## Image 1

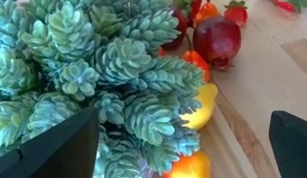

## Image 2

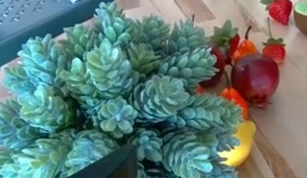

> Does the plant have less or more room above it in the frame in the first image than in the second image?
Less
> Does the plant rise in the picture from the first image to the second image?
No
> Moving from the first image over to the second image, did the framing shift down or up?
Up
